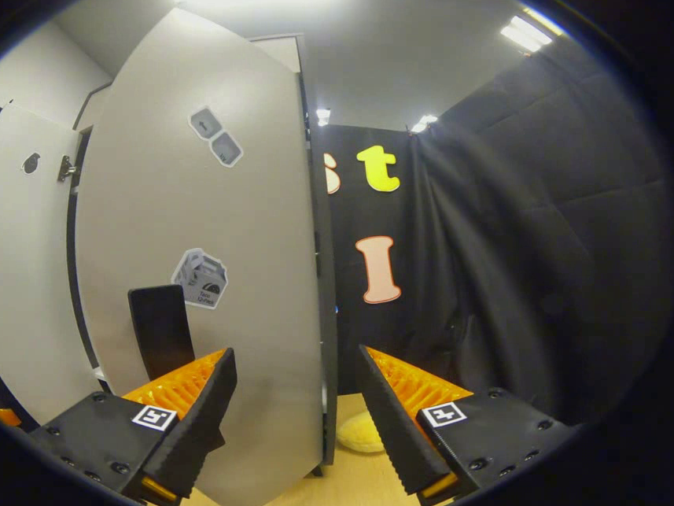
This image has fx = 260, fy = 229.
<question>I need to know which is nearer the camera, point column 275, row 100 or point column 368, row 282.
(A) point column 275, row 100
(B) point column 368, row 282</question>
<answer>(A) point column 275, row 100</answer>
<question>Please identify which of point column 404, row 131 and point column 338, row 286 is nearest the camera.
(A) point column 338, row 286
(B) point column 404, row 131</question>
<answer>(A) point column 338, row 286</answer>
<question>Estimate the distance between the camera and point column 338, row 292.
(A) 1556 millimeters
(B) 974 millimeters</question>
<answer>(B) 974 millimeters</answer>
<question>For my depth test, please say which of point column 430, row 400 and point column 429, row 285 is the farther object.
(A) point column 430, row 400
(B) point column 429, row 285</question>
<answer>(B) point column 429, row 285</answer>
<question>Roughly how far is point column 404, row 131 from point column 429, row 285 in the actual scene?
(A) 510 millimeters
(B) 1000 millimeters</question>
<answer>(B) 1000 millimeters</answer>
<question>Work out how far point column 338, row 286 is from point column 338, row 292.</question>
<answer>24 millimeters</answer>
